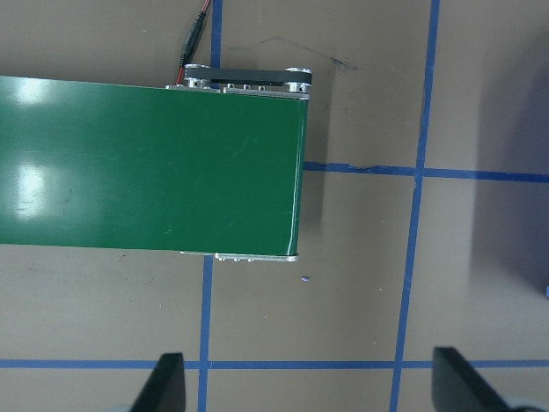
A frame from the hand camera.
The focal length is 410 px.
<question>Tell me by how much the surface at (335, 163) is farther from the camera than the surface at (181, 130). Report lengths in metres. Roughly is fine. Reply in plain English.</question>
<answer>My estimate is 0.09m.</answer>
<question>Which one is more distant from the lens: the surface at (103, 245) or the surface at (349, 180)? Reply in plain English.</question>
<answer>The surface at (349, 180), it's more distant.</answer>
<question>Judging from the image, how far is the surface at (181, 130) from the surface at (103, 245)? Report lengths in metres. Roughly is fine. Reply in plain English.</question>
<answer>Best guess: 0.13m.</answer>
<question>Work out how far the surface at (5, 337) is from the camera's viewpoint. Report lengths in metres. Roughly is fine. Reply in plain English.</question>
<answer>Its depth is about 0.45m.</answer>
